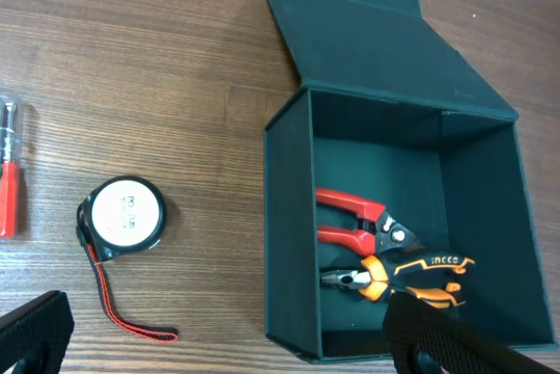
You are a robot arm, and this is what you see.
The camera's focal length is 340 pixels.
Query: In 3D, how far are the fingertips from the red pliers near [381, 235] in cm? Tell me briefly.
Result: Close to 24.4 centimeters.
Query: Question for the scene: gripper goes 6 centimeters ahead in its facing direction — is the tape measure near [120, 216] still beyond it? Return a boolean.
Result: true
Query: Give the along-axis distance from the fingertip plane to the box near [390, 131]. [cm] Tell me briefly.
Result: 22.6 centimeters along the approach axis.
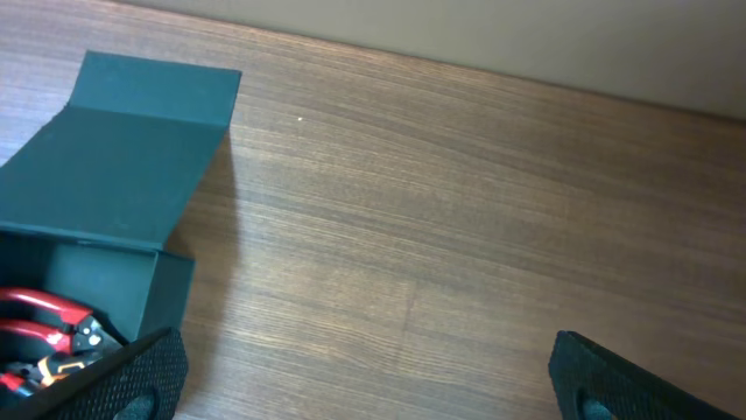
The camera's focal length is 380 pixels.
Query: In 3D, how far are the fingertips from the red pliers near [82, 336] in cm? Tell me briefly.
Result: Close to 42.7 centimeters.
